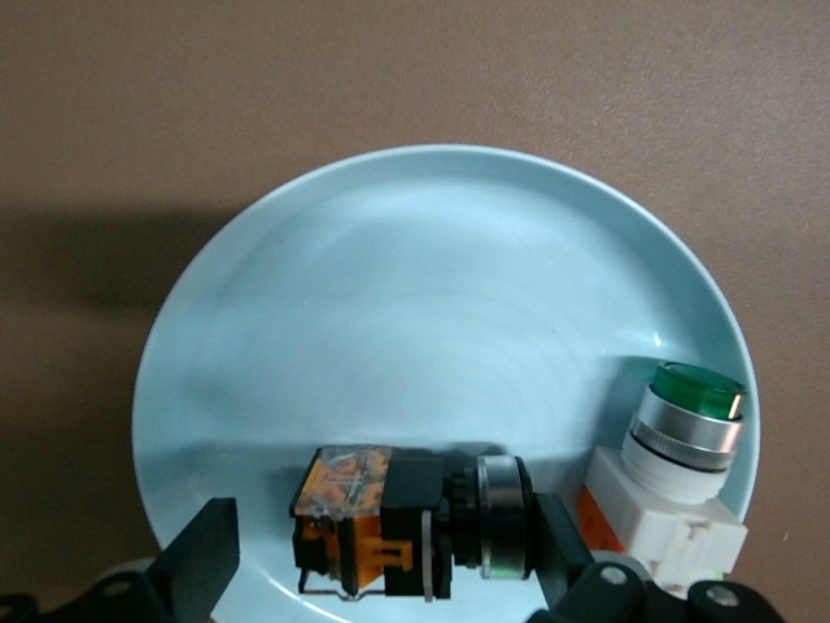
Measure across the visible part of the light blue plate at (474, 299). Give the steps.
Physical span ≈ 17.7 cm
Edge pixels: (138, 384), (755, 384)
Span in pixels = 755 − 138 = 617 px
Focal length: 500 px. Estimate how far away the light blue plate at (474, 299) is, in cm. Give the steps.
Distance = focal length × physical span / span in pixels = 500 × 17.7 / 617 = 14.3 cm
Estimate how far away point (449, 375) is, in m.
0.16
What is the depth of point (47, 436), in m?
0.17
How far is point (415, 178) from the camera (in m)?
0.14
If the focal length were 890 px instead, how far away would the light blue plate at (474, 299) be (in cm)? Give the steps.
Distance = focal length × physical span / span in pixels = 890 × 17.7 / 617 = 25.5 cm
